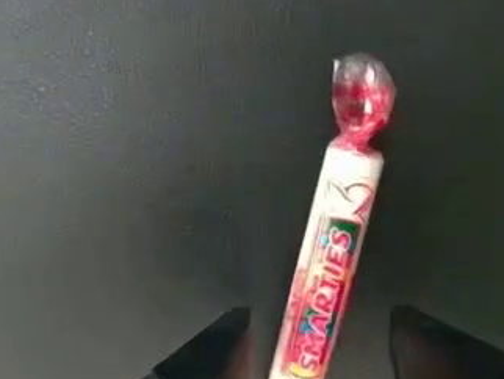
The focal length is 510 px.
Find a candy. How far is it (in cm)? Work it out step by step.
Position in the image: (360, 79)
Opposite edges: (295, 269), (350, 280)
Apparent span = √((350 − 295)² + (280 − 269)²) = 56 px
True span ≈ 1.3 cm
Depth = focal length × true span ÷ apparent span = 510 × 1.3 ÷ 56 = 11.8 cm
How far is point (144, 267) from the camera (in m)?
0.121
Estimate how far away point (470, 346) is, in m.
0.082
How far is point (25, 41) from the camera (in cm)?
10.3
